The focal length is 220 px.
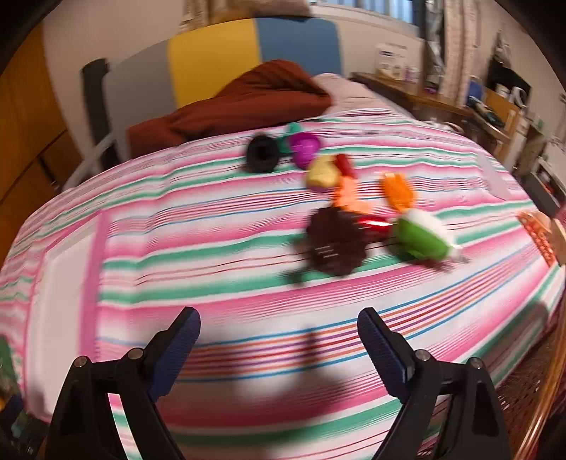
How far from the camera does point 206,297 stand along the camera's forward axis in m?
0.189

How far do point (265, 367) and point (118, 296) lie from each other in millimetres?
183

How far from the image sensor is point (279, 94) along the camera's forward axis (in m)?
0.387

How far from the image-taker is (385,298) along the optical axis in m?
0.177

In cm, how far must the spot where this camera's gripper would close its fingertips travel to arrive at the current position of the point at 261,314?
5.5

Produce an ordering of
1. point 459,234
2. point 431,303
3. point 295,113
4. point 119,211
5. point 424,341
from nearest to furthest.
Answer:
point 424,341 < point 431,303 < point 459,234 < point 119,211 < point 295,113

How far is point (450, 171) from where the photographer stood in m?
0.305

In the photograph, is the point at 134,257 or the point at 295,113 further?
the point at 295,113

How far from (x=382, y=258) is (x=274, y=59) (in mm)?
634

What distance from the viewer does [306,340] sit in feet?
0.530

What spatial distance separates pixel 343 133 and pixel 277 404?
0.444 meters

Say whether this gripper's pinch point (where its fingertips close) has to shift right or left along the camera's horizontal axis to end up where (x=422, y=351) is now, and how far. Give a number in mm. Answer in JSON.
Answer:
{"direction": "right", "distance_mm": 57}

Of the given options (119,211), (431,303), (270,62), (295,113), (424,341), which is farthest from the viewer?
(270,62)

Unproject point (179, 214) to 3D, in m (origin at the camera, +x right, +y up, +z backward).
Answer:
(-0.129, 0.043, -0.261)

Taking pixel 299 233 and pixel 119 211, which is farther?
pixel 119 211

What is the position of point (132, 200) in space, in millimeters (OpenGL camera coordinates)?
(-244, 78, -297)

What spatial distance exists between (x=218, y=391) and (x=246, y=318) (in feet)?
0.222

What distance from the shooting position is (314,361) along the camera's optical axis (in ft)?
0.495

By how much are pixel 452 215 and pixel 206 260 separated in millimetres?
326

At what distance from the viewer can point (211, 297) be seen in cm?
18.9

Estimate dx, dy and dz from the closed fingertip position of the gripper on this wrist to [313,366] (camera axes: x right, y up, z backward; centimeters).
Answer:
(2.6, -5.6, -1.9)

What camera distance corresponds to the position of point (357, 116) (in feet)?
1.458

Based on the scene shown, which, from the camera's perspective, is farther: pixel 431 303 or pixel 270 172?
pixel 270 172

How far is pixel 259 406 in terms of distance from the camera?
0.131m

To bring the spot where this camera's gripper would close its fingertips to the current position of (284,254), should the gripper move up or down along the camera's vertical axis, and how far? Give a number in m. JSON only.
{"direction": "up", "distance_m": 0.029}

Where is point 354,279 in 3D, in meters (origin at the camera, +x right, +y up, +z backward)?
(0.071, -0.030, -0.192)

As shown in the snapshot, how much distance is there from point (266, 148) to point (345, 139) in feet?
0.588
